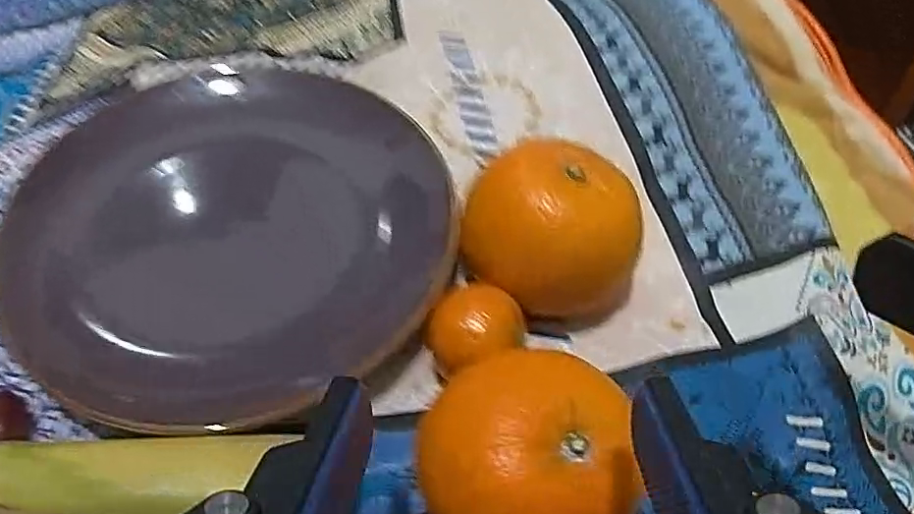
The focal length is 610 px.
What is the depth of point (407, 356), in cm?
20.6
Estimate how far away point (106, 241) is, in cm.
20.9
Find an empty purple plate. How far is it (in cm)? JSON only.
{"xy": [209, 243], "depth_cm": 22.1}
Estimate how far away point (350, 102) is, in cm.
27.3
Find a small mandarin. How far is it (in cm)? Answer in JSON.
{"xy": [476, 326], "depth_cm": 18.9}
